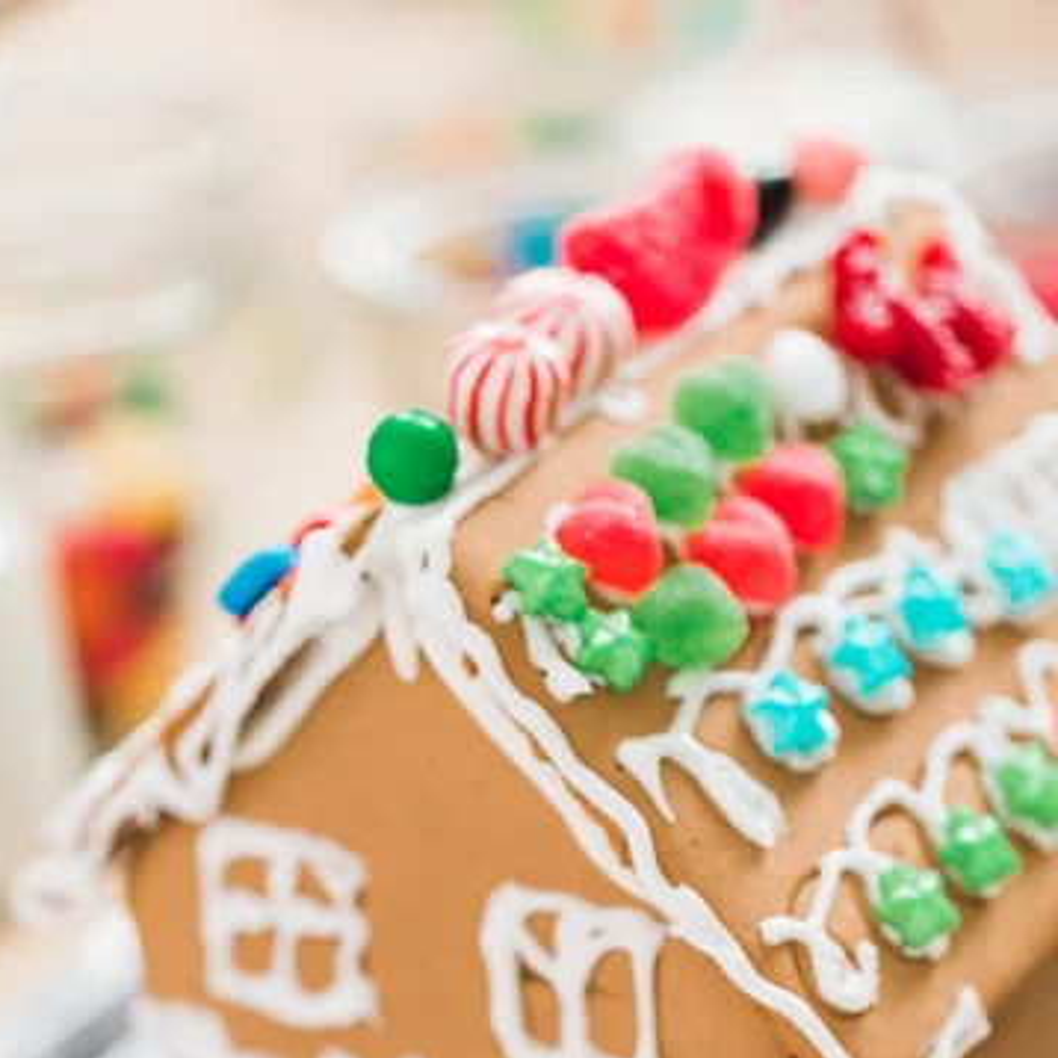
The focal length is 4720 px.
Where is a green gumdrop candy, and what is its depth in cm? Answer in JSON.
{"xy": [690, 619], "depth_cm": 67.8}
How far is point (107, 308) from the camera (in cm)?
98.1
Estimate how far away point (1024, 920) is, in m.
0.701
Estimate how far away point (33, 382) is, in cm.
97.2
